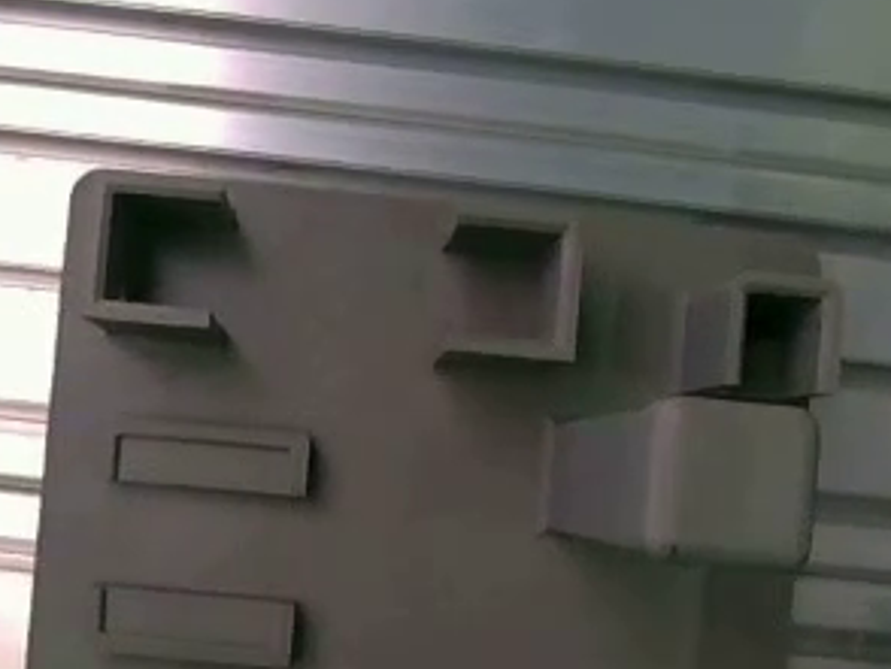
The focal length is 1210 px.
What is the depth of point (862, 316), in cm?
35.4
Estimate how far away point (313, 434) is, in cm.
34.4
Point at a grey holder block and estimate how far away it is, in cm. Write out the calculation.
Position in the image: (689, 479)
Edge pixels: (674, 556), (687, 396)
Apparent size = sqrt((687 - 674)^2 + (556 - 396)^2) = 161 px
Physical size ≈ 2.8 cm
Depth = focal length * physical size / apparent size = 1210 * 2.8 / 161 = 21.0 cm
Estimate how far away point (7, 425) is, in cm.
35.1
